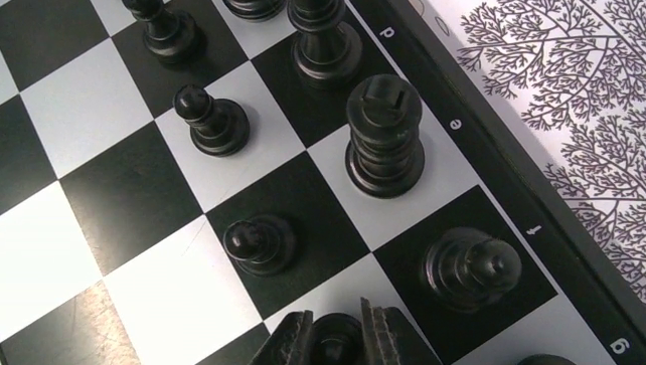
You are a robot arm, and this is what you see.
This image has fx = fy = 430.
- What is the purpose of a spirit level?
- A spirit level is used to check whether a surface is horizontal or vertical.
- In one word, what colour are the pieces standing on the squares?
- Black
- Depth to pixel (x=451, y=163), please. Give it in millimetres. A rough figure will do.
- Approximately 108 mm.
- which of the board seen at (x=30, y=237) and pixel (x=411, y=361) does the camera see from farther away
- Probably the board seen at (x=30, y=237).
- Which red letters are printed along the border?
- The letters are white, not red.
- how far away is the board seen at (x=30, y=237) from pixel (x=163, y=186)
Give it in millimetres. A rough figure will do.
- roughly 40 mm
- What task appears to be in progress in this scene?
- A gripper appears to be handling a chess piece on a chessboard.
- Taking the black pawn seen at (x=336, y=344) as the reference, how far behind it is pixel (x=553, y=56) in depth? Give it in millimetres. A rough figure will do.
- 36 mm farther.
